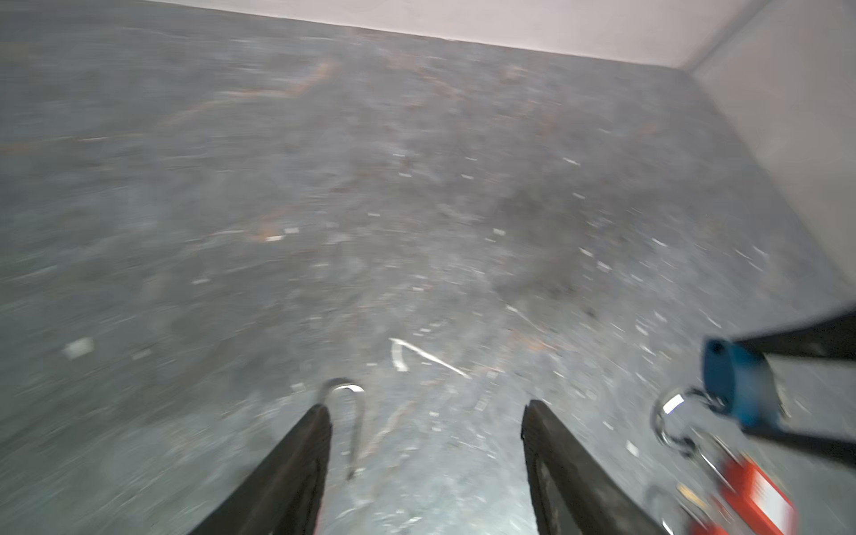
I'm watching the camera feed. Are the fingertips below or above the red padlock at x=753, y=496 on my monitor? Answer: above
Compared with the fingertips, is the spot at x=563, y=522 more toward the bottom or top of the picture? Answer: bottom
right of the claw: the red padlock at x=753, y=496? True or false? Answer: true
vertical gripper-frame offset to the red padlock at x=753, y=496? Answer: down: 8.1in
